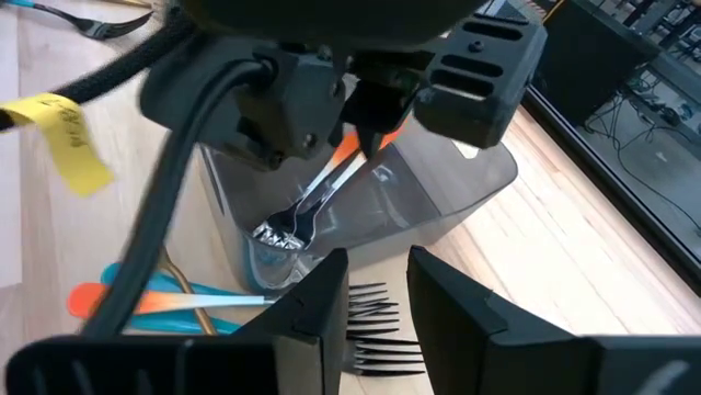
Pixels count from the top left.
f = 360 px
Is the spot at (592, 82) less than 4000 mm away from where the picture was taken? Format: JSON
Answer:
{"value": true}
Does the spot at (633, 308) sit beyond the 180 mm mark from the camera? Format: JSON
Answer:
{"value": true}
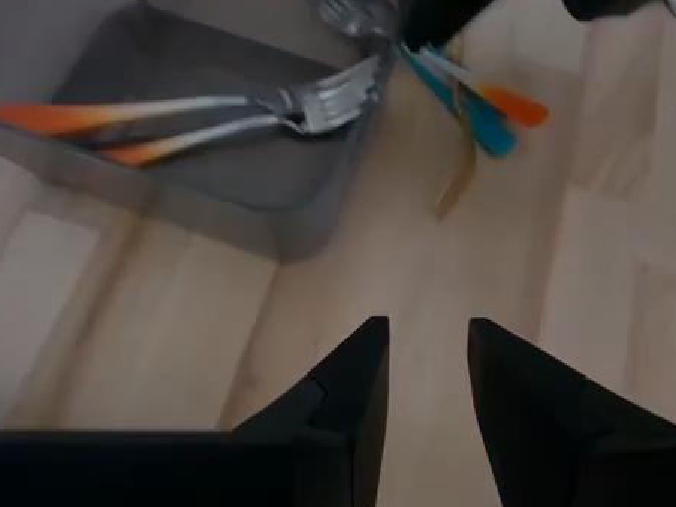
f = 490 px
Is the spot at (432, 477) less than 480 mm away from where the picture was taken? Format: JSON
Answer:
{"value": true}
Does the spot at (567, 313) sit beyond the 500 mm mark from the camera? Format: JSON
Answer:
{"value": false}
